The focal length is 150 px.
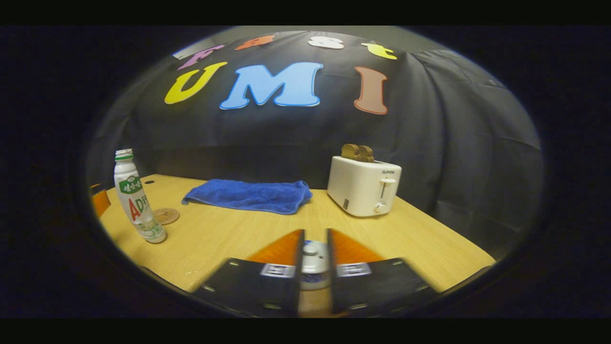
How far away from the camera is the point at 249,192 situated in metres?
0.374

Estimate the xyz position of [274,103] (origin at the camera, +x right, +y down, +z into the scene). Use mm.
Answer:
(-105, -300, 398)

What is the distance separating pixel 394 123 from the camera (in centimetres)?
42.8

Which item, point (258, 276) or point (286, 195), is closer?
point (258, 276)

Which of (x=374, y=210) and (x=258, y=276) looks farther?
(x=374, y=210)

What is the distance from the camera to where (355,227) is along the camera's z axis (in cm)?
29.5

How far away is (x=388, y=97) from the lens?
15.21 inches

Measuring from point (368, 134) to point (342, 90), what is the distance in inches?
8.17

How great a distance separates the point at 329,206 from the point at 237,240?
0.267 meters

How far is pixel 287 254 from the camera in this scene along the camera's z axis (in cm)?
9.1

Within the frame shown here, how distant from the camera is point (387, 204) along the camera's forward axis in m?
0.323

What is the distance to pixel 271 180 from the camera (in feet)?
1.674

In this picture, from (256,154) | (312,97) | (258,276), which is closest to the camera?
(258,276)

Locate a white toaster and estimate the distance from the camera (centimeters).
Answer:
(364, 189), 31.3 centimeters

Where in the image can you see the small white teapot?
(313, 275)

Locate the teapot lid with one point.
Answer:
(311,249)

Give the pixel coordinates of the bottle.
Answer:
(135,200)

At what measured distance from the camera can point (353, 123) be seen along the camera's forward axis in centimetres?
43.5

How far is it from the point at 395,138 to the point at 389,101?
0.180 metres

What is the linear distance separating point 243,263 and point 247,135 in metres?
0.471

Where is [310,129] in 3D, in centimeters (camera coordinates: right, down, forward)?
(1.3, -19.8, 43.7)

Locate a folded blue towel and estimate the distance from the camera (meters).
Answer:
[248, 195], 0.370 meters
